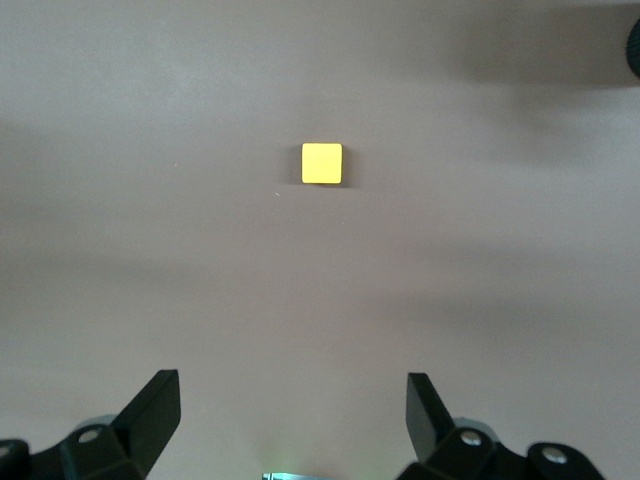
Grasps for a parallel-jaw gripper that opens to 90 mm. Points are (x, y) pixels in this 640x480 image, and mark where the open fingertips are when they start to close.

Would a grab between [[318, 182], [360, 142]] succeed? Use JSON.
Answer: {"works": false, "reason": "finger_hits_object"}

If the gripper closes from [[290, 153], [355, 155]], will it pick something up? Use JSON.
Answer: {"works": true}

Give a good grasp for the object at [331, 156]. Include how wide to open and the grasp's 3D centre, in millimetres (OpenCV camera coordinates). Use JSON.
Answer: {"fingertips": [[297, 162], [348, 162]], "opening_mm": 67, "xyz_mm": [0, -105, 517]}

